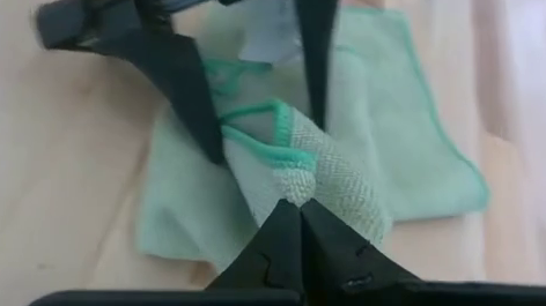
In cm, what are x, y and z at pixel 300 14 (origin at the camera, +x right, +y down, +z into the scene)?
(1.1, -5.9, 15.9)

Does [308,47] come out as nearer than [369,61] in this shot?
Yes

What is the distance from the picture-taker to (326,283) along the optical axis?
0.071m

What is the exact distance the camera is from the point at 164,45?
169 millimetres

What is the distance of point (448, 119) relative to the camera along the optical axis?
0.293 m

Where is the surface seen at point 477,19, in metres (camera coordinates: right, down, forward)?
(0.198, -0.130, 0.370)

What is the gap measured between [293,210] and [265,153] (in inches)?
1.85

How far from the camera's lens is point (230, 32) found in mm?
258

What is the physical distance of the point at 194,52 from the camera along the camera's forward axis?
0.188 meters

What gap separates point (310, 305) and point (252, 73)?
7.05 inches

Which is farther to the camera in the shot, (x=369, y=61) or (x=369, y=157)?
(x=369, y=61)

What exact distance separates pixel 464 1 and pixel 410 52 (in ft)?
0.392

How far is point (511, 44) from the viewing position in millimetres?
370

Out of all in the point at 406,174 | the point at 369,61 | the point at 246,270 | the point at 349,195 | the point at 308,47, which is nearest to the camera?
the point at 246,270

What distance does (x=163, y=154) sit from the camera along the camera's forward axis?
199mm

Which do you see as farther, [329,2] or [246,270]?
[329,2]

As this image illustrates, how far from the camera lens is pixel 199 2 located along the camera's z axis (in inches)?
7.11

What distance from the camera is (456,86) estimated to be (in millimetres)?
314

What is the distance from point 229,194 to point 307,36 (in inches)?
3.30

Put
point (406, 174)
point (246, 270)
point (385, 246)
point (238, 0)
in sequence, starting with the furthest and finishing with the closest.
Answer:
point (406, 174), point (385, 246), point (238, 0), point (246, 270)

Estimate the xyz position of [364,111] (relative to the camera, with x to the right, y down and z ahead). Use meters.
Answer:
(0.063, -0.029, 0.262)

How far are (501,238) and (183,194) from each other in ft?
0.701

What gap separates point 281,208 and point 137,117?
0.465 ft
